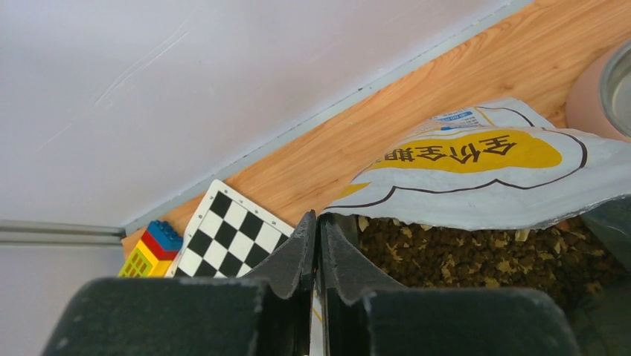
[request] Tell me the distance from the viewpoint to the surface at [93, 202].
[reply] 53.5 cm.
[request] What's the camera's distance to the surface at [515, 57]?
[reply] 40.9 cm.
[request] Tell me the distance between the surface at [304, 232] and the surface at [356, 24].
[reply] 33.5 cm.
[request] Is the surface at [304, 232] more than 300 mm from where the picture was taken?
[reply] No.
